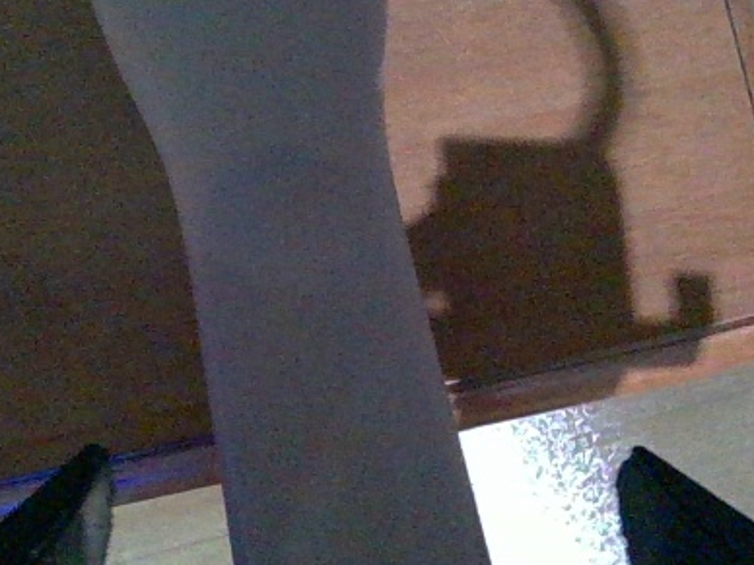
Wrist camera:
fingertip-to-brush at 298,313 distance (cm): 2.3
